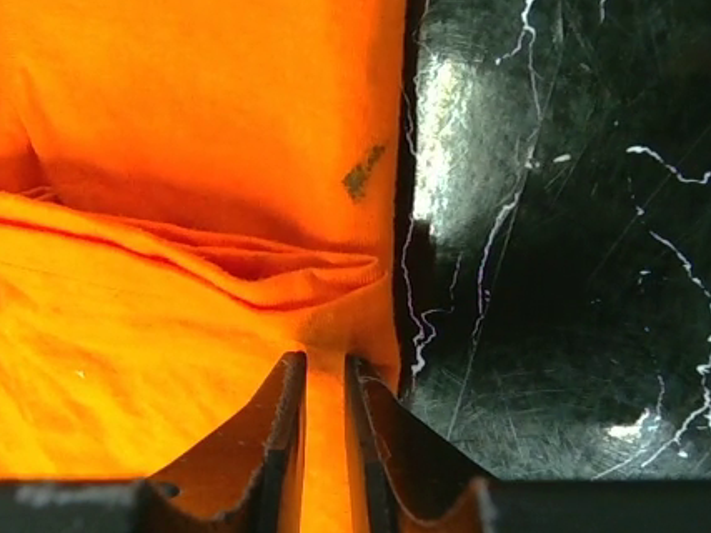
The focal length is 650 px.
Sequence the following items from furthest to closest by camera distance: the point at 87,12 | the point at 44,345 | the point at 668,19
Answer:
the point at 44,345 → the point at 87,12 → the point at 668,19

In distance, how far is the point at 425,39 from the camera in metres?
0.120

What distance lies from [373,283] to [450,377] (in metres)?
0.027

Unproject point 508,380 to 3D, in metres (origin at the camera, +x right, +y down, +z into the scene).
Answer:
(0.032, 0.024, 0.137)

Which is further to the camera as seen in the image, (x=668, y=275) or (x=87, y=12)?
(x=87, y=12)

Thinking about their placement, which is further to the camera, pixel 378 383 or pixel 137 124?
pixel 137 124

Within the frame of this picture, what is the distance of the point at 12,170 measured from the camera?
0.604 feet

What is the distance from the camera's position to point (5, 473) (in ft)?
0.807

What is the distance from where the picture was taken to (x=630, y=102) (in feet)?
0.352

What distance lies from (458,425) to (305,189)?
6.3cm

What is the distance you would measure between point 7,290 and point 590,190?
17.4 centimetres

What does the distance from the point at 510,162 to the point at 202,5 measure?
0.074m

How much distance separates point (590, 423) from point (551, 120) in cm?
6.1

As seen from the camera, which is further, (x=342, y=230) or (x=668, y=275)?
(x=342, y=230)

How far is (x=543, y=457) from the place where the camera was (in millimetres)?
140

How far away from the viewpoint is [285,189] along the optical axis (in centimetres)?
14.5

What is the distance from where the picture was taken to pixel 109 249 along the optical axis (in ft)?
0.541

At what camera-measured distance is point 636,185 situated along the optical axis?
4.39 inches

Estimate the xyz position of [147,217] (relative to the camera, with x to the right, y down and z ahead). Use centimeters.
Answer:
(-5.4, -1.3, 16.6)

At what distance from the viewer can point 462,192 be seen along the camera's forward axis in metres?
0.127

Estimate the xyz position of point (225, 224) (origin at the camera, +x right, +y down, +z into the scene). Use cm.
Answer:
(-3.1, -1.0, 15.6)

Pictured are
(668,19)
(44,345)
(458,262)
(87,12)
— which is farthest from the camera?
(44,345)

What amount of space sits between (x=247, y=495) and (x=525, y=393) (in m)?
0.082
